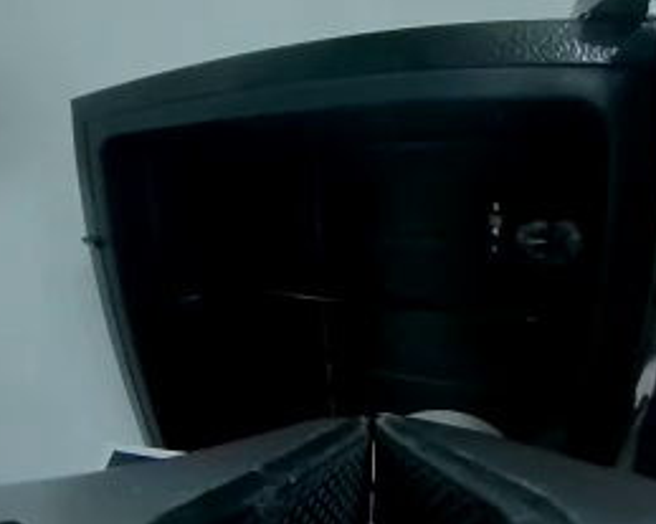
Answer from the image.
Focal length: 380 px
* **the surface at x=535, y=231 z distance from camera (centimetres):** 19.6
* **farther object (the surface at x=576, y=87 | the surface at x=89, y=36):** surface at x=89, y=36
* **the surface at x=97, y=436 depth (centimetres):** 51.1
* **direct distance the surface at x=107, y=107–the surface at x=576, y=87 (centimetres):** 28.8
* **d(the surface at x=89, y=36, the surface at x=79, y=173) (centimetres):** 29.4
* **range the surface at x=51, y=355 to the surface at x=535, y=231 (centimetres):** 55.5
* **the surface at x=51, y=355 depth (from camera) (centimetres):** 44.6
